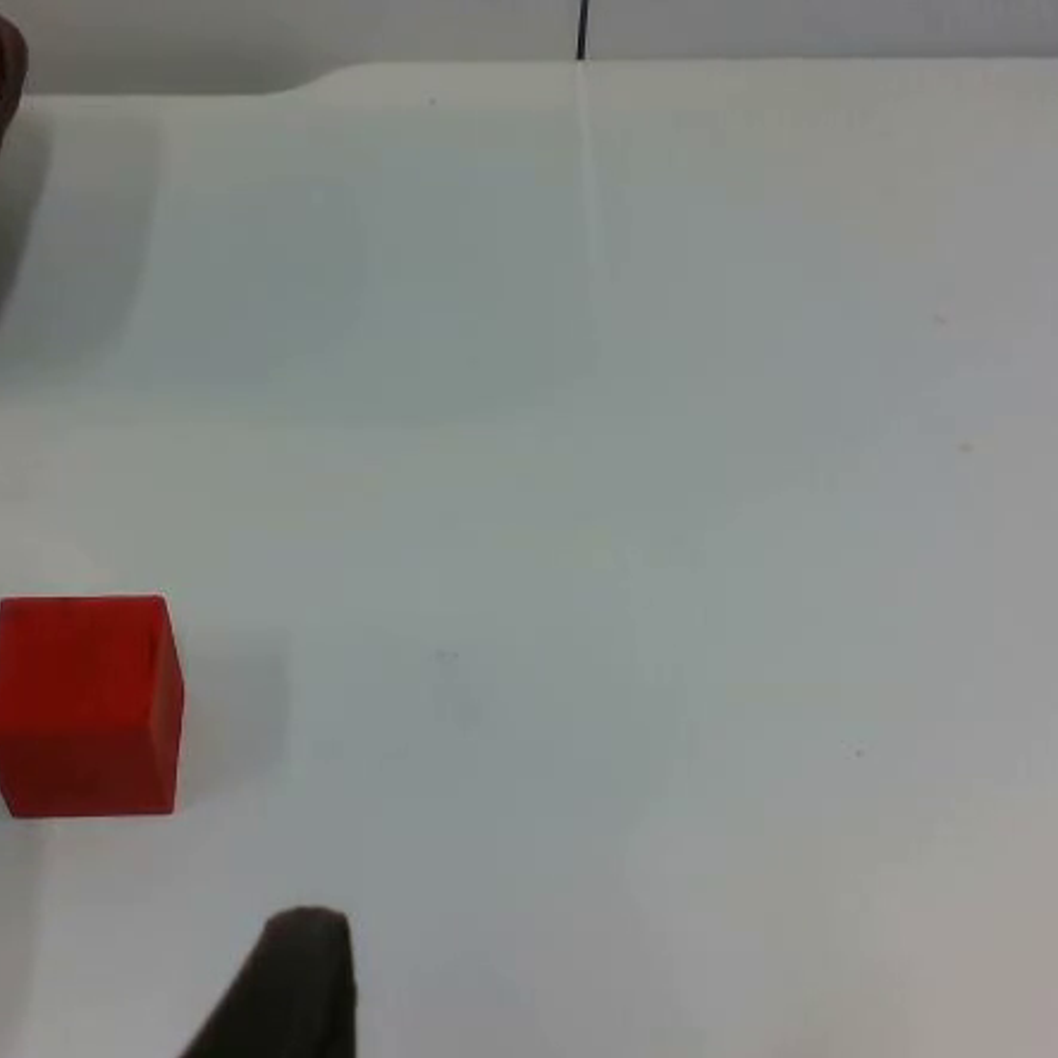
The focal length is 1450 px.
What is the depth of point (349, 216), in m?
0.643
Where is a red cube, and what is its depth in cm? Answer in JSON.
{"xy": [80, 708], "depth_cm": 40.6}
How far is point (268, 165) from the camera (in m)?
0.668
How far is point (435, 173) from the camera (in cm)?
66.2
